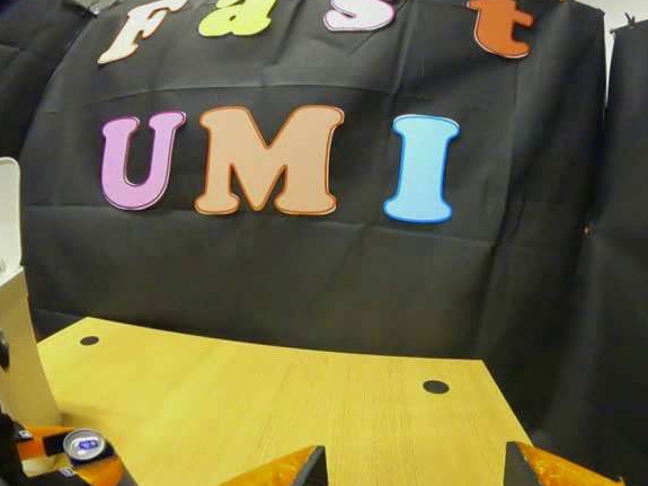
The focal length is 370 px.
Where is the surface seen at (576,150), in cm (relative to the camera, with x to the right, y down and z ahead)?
(62.7, -31.5, 79.0)

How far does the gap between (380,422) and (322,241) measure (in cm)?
49.0

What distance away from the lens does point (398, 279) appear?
865 mm

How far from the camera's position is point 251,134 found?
35.30 inches

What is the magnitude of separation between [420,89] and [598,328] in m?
0.81

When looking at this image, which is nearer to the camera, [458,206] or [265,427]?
[265,427]

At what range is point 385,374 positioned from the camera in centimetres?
71.2

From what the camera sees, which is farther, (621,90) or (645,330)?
(621,90)

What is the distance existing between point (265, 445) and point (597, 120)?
1.14 m

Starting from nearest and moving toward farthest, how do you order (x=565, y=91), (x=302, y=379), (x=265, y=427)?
(x=265, y=427) → (x=302, y=379) → (x=565, y=91)

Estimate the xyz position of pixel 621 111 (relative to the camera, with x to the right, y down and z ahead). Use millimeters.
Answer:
(723, -455, 693)

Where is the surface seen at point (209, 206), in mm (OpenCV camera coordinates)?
(-293, -114, 919)

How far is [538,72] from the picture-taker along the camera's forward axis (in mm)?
791

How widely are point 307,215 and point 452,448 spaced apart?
64.4cm

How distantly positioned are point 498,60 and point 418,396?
961 millimetres

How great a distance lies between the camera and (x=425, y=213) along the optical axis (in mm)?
850

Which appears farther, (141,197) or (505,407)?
(141,197)

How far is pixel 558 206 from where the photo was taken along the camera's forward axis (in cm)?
81.3

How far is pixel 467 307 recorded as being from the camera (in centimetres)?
85.1

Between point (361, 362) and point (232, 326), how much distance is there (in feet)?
1.17

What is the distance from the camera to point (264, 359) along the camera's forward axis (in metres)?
0.76

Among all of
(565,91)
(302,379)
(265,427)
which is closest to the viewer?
(265,427)

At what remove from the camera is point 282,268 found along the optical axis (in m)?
0.90
